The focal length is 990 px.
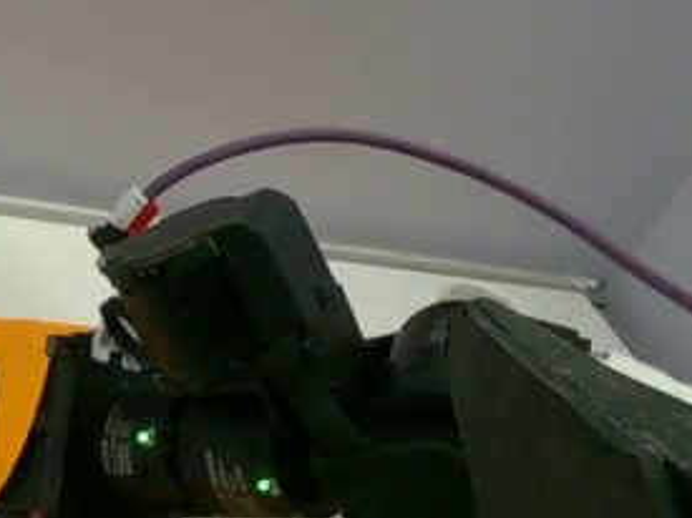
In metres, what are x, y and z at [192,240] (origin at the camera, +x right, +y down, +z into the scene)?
(-0.053, -0.007, 0.333)

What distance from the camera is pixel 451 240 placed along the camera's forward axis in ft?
3.371

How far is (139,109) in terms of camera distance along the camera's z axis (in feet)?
2.568

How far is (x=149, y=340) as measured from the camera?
348mm

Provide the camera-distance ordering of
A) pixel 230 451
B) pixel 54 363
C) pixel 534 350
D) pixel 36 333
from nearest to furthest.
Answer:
pixel 534 350 → pixel 230 451 → pixel 54 363 → pixel 36 333

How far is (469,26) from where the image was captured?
0.847m

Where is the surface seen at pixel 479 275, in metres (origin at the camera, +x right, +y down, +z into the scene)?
(0.134, 0.016, 1.044)

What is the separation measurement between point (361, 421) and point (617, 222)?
2.689ft

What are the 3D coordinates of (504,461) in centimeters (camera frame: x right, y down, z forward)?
(2.0, 2.6, 13.0)

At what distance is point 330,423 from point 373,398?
1.7 centimetres

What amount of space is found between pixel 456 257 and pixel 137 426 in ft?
2.251

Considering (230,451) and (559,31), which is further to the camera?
(559,31)

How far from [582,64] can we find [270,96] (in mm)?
299

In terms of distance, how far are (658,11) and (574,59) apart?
83 millimetres

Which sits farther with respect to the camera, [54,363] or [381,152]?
[381,152]

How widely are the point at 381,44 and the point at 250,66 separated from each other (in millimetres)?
115

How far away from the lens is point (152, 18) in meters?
0.732

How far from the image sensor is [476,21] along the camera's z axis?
84.8 cm

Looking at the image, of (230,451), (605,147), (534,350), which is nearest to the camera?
(534,350)

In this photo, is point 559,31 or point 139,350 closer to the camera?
point 139,350

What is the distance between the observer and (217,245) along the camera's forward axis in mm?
333

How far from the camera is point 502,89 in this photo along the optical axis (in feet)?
2.988

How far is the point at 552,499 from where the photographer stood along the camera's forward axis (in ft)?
0.370
